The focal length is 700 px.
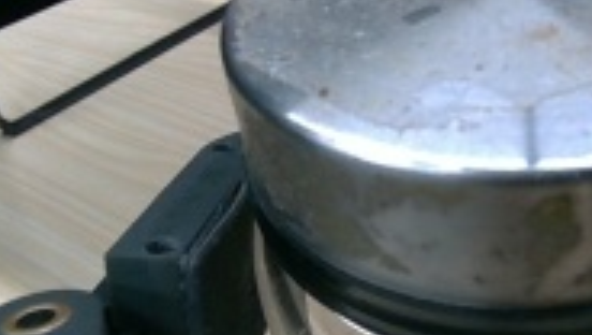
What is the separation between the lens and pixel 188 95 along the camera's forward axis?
0.398m

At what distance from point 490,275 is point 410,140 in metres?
0.011

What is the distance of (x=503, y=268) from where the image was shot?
0.146 feet

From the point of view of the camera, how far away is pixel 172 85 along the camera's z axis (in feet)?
1.344

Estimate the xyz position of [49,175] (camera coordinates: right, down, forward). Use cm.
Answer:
(-11.3, 0.3, 35.9)

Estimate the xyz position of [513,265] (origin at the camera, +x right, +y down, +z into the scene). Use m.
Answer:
(0.014, 0.006, 0.044)

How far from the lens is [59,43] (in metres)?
0.474

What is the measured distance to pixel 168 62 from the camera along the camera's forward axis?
432 mm

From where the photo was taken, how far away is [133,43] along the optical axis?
1.506ft

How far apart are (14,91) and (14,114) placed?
0.084 ft

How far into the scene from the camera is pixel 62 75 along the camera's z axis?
43.9cm

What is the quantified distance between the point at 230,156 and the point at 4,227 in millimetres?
277

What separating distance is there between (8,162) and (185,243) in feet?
1.088

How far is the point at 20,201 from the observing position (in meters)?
0.348

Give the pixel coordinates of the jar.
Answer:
(522, 62)
